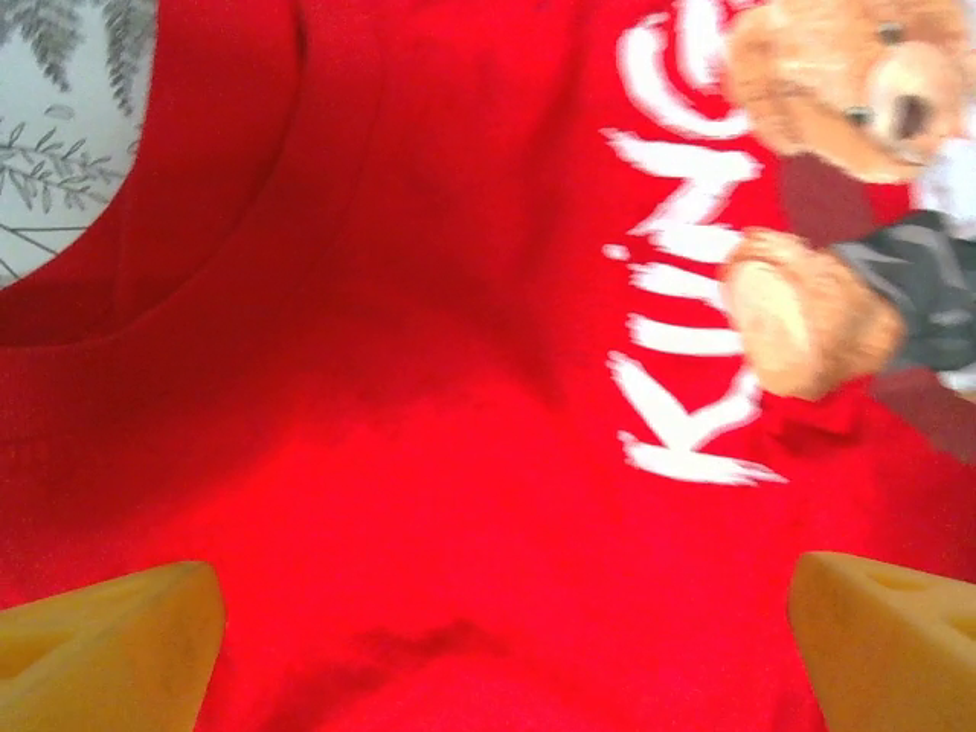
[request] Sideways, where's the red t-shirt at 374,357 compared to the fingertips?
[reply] About 0.033 meters to the left, I think.
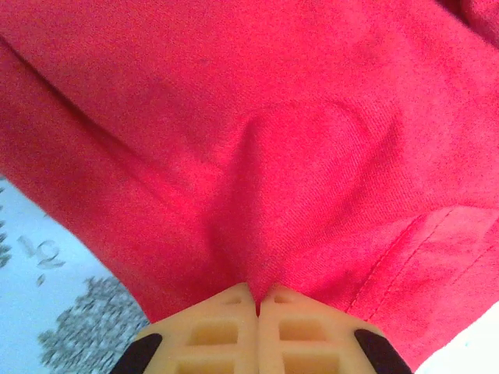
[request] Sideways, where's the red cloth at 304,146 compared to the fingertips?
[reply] About 0.013 meters to the right, I think.
